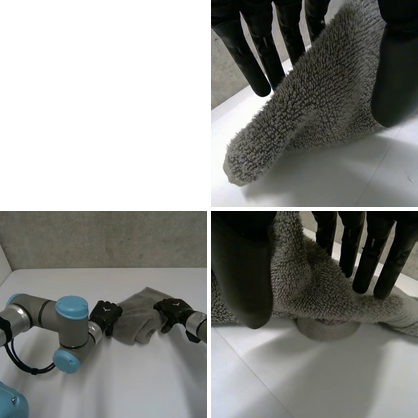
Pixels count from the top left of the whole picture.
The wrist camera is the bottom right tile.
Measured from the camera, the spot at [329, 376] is 5.1 in away.
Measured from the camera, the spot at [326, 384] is 4.9 in away.
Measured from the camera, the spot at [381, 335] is 7.3 in away.
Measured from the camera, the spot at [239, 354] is 5.0 in away.
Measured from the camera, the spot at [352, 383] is 5.1 in away.
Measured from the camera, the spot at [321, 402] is 4.4 in away.
